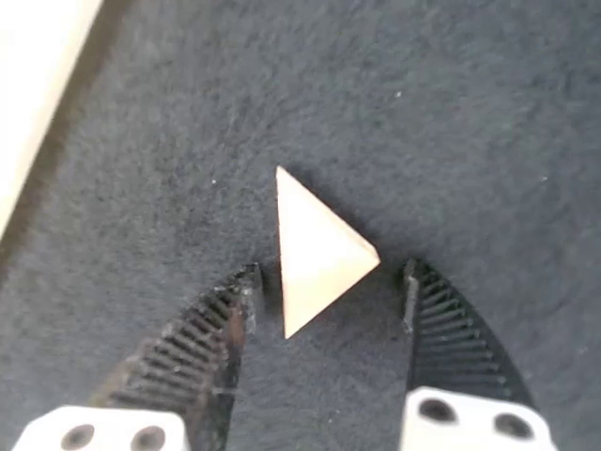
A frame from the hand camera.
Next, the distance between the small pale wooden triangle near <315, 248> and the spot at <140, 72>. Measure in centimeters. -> About 6 centimeters.
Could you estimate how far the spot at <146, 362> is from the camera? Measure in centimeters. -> About 9 centimeters.
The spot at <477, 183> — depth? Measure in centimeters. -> About 11 centimeters.
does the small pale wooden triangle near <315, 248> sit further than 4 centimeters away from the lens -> Yes.
